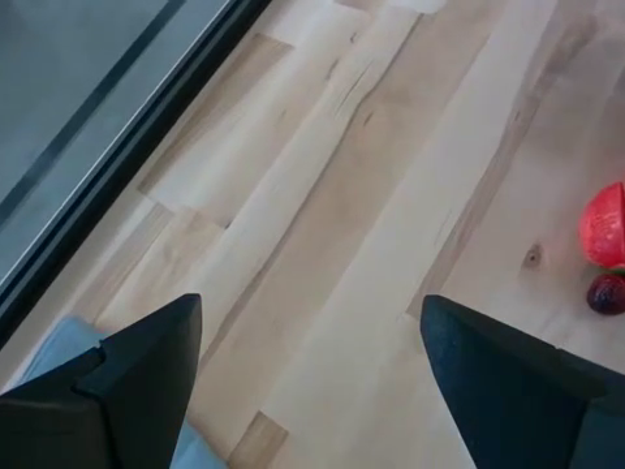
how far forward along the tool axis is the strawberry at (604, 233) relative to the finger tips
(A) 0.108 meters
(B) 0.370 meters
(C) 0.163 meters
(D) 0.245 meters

A

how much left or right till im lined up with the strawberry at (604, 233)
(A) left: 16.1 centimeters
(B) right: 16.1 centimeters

B

